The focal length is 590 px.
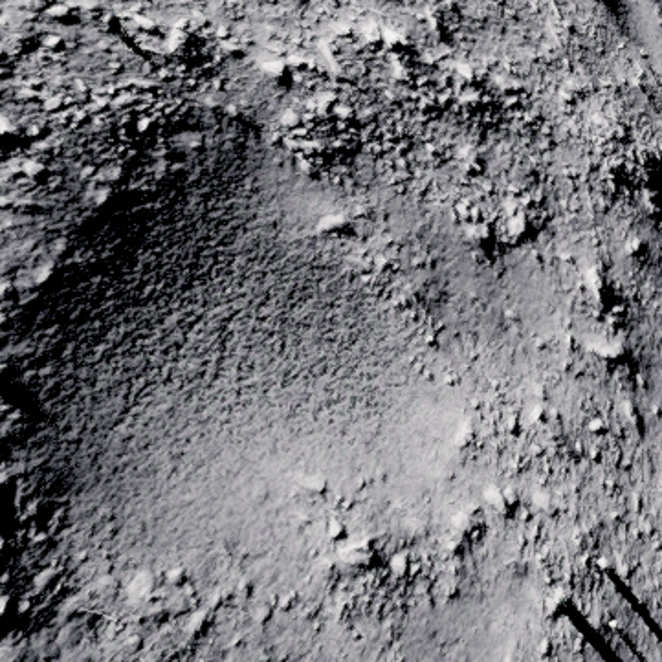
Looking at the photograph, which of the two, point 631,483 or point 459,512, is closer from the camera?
point 459,512

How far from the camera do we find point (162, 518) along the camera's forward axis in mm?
1019

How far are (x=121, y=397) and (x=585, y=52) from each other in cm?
267

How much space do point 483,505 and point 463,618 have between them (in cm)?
27

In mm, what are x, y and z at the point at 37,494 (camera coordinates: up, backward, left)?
(-265, -962, 462)

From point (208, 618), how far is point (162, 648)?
82 mm

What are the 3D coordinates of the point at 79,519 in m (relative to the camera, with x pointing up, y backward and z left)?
(-0.31, -0.97, 0.40)

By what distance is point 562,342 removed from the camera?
67.9 inches

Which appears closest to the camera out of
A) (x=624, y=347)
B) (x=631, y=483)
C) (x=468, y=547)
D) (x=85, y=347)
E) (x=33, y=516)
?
(x=33, y=516)

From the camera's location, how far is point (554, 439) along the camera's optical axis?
1522mm

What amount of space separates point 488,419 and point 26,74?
1267mm

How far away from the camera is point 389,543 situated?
1.17m

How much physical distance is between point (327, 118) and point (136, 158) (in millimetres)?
577

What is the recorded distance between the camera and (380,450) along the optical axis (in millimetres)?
1270

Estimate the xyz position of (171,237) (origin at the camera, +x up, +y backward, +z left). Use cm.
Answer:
(19, -130, 33)

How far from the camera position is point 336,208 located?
1557 millimetres

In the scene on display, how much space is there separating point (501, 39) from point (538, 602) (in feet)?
6.94

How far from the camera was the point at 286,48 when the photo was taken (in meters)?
1.76

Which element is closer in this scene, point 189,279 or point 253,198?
point 189,279

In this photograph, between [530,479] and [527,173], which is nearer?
[530,479]

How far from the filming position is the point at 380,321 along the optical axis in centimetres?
144

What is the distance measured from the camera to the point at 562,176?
215cm

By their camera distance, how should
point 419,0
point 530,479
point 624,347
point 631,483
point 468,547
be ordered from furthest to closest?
1. point 419,0
2. point 624,347
3. point 631,483
4. point 530,479
5. point 468,547
